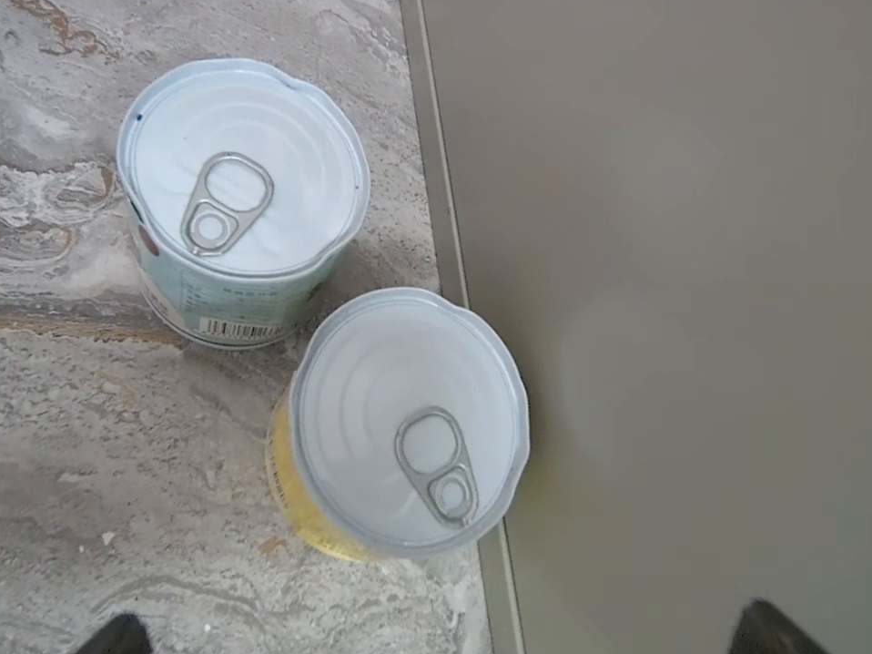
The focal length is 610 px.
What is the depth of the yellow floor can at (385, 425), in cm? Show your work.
Actual size ≈ 7.3 cm
Endpoints: (290, 381), (515, 487)
Size in pixels = √((515 - 290)² + (487 - 381)²) = 249 px
Distance from the camera = focal length × actual size / size in pixels = 610 × 7.3 / 249 = 17.9 cm
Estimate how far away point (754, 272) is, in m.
0.133
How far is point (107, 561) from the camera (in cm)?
19.4
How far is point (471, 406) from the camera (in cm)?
19.0
